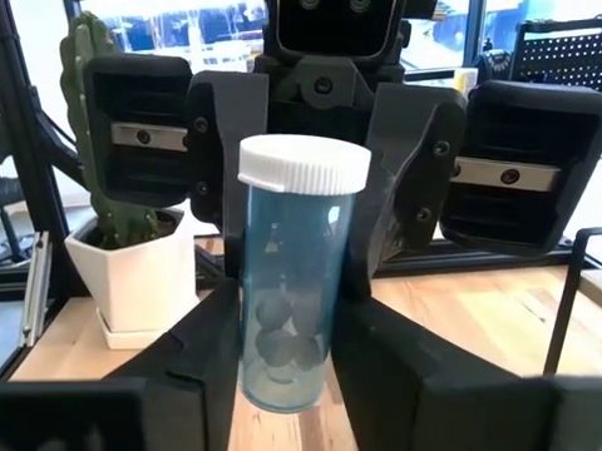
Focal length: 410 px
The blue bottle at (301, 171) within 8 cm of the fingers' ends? yep
